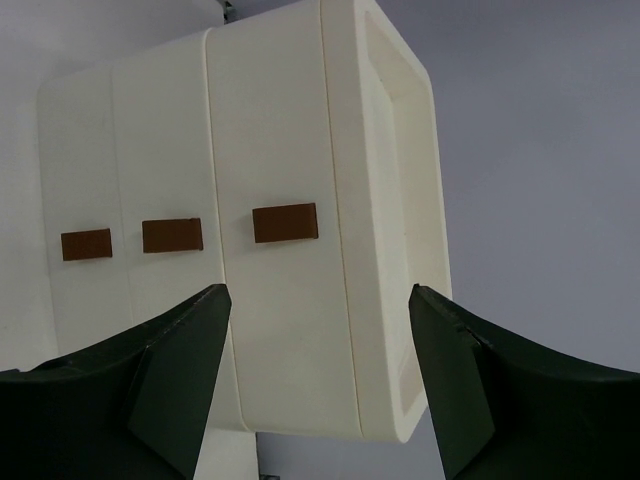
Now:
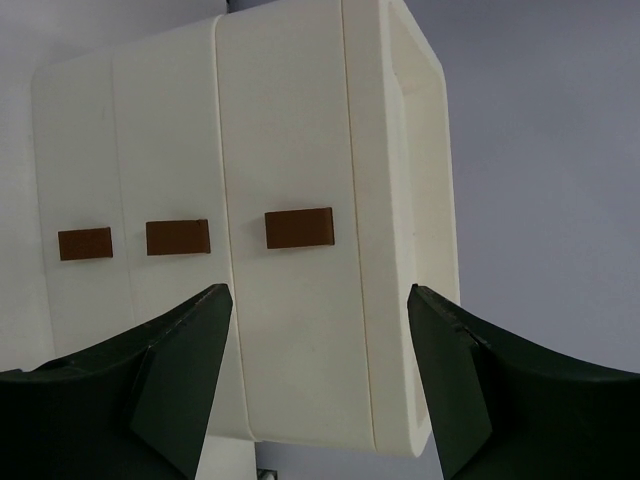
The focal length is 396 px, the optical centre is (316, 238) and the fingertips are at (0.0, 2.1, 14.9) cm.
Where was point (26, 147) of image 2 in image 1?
[32, 155]
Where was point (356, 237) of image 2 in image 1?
[338, 230]
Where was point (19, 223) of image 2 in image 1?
[24, 226]
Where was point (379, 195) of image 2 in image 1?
[359, 190]
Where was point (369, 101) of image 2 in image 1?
[348, 103]
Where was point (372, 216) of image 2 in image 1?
[353, 210]
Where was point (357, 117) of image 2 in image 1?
[337, 118]
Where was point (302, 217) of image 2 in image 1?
[287, 212]
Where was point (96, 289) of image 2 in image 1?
[96, 288]
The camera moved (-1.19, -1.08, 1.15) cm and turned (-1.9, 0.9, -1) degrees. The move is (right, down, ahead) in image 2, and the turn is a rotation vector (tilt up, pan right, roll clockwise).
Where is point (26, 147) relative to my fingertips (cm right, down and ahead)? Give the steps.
In image 1: (32, 155)
Lens distortion: small
With the camera's turn undone = (32, 155) rotated by (1.9, -0.9, 1) degrees = (22, 135)
Disparity in y = 135 - 147 = -12 px
Pixels from centre = 135 - 238 = -103 px
Depth = (focal length * move down - pixels from centre * move ahead) / disparity = (396 * (-1.08) - (-103) * 1.15) / (-12) = (-427.68 - (-118.45)) / (-12) = -309.23 / (-12) = 25.8 cm
Right of the camera: about -19.2 cm
Down from the camera: about -6.0 cm
From the fingertips = (right, down, depth) - fingertips = (-19.2, -6.0, 25.8) - (0.0, 2.1, 14.9) = (-19.2, -8.1, 10.9) cm
If I closed now, would that point be between the fingertips? no
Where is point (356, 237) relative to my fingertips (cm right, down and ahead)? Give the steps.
In image 1: (338, 230)
Lens distortion: small
With the camera's turn undone = (338, 230) rotated by (1.9, -0.9, 1) degrees = (332, 217)
Disparity in x = 332 - 356 = -24 px
Pixels from centre = 332 - 316 = 16 px
Depth = (focal length * move right - pixels from centre * move ahead) / disparity = (396 * (-1.19) - 16 * 1.15) / (-24) = (-471.24 - 18.4) / (-24) = -489.64 / (-24) = 20.4 cm
Right of the camera = (x - centre x) * depth / focal length = (356 - 316) * 20.4 / 396 = 2.1 cm
Down from the camera = (y - centre y) * depth / focal length = (237 - 238) * 20.4 / 396 = -0.1 cm
From the fingertips = (right, down, depth) - fingertips = (2.1, -0.1, 20.4) - (0.0, 2.1, 14.9) = (2.1, -2.2, 5.5) cm
If I closed now, would that point be between the fingertips? no
